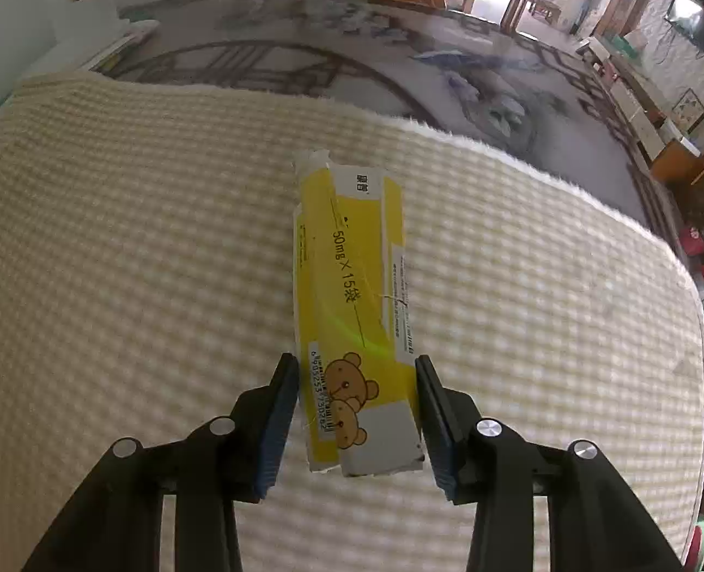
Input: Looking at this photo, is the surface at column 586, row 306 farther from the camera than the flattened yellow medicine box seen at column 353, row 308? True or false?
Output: true
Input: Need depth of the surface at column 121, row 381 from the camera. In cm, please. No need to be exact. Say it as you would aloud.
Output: twelve centimetres
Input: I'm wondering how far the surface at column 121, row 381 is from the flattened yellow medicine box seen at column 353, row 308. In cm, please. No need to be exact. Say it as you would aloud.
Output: eleven centimetres
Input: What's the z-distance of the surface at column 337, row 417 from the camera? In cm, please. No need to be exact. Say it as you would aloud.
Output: nine centimetres
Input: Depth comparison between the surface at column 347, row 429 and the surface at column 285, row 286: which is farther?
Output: the surface at column 285, row 286
